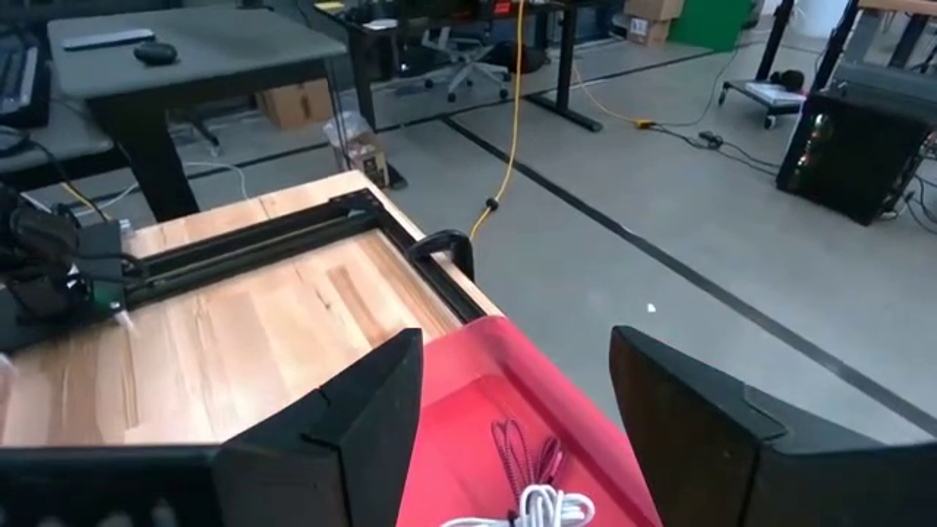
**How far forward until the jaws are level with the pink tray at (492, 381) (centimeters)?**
29 cm

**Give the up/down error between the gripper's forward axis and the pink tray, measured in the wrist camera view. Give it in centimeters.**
Down 21 cm

